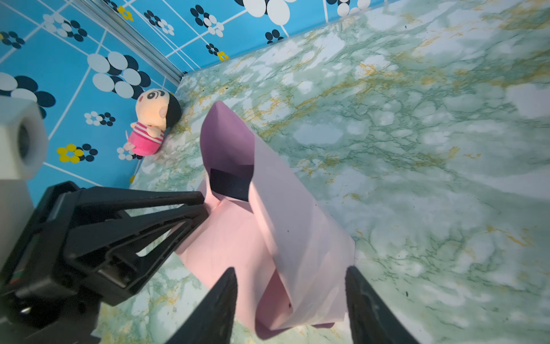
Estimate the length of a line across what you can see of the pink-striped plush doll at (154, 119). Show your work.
Actual span ≈ 17.5 cm
Endpoints: (142, 155), (165, 91)
Apparent span = √((165 - 142)² + (155 - 91)²) = 68 px
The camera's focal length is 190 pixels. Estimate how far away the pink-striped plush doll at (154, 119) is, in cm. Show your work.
Distance from the camera = focal length · actual span / apparent span = 190 · 17.5 / 68 = 48.9 cm
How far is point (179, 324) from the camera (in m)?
0.301
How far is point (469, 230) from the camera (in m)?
0.187
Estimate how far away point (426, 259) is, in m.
0.195
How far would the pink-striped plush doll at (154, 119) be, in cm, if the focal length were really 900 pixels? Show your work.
Distance from the camera = focal length · actual span / apparent span = 900 · 17.5 / 68 = 231.6 cm
